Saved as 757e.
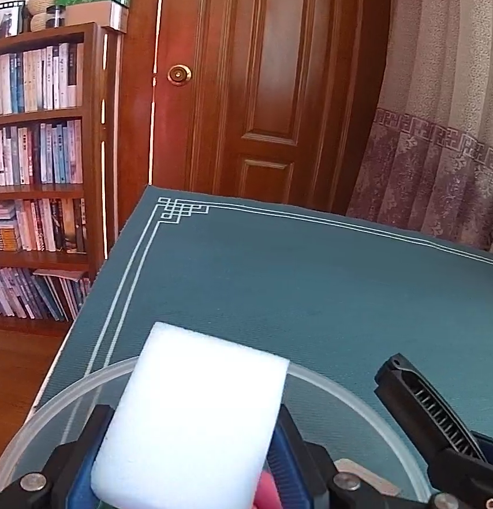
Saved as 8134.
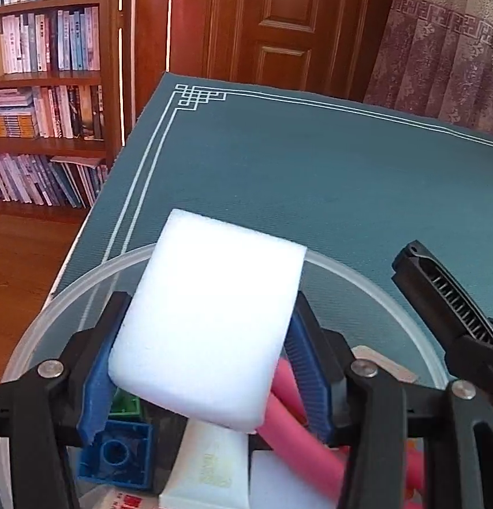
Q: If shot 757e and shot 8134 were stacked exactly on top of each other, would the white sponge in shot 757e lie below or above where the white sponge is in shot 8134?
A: below
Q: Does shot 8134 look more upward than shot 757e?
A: no
